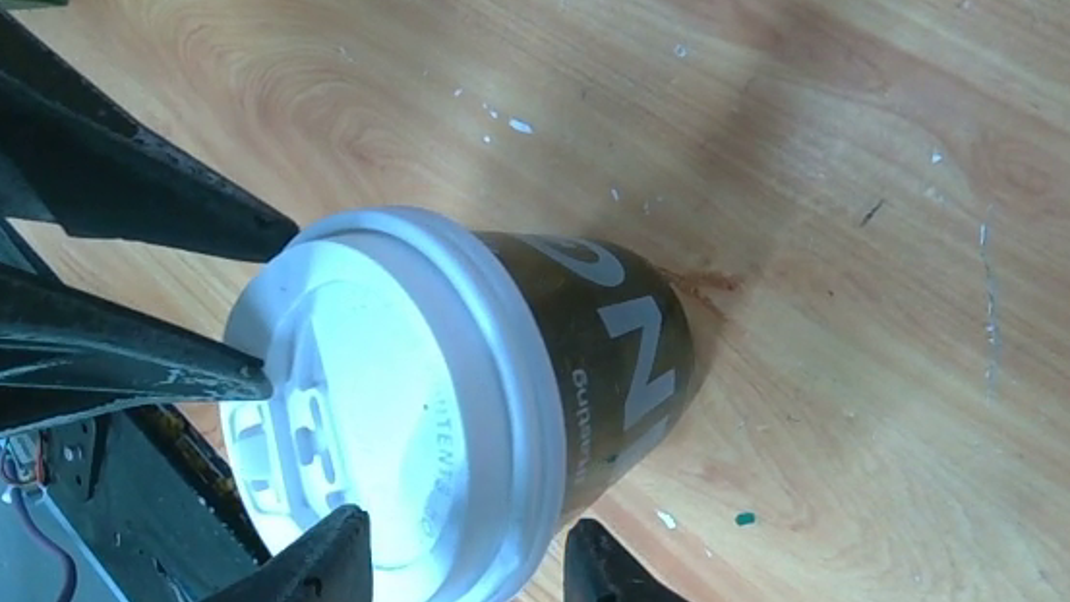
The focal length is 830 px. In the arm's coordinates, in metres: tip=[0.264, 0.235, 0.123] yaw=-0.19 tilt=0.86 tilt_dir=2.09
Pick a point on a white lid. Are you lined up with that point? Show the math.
White lid: pixel (407, 426)
Where the gripper would land if it went straight down: (474, 523)
Offset right in the image ~ -0.016 m
Offset up in the image ~ 0.016 m
Image right, in the arm's axes = (cos(yaw), sin(yaw)) = (cos(-0.19), sin(-0.19)) = (0.982, -0.189)
Image up, in the arm's axes = (-sin(yaw), cos(yaw)) = (0.189, 0.982)
Move = offset right * image right + offset up * image up = -0.016 * (0.982, -0.189) + 0.016 * (0.189, 0.982) = (-0.013, 0.019) m
Goal = tip + move = (0.264, 0.235) + (-0.013, 0.019) = (0.251, 0.254) m
Distance to move = sqrt((-0.013)**2 + 0.019**2) = 0.023 m
Lined up (within 0.02 m)? 0.023 >= 0.02, so no
